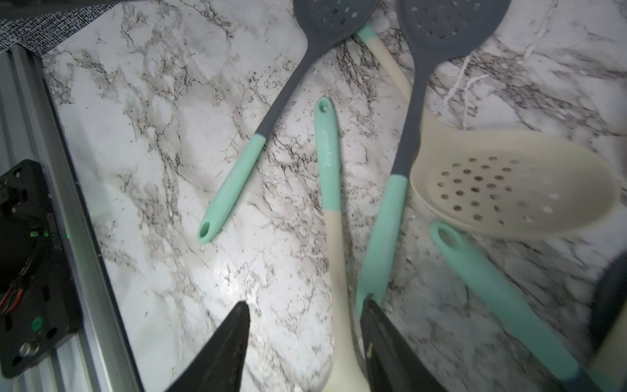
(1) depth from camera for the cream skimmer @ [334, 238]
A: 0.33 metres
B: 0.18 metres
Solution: B: 0.18 metres
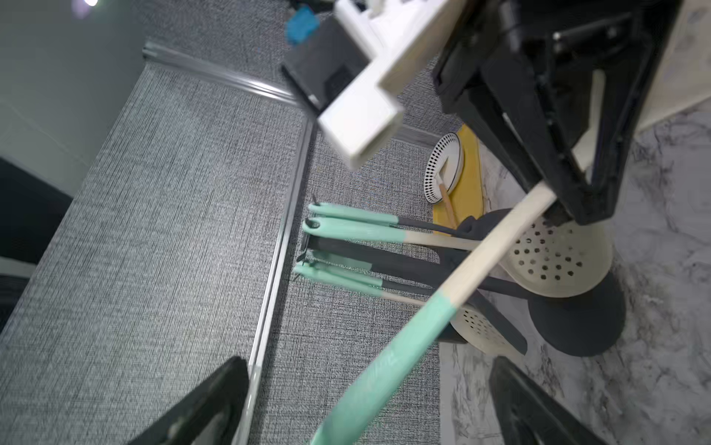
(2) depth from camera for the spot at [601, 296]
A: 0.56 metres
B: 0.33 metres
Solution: B: 0.33 metres
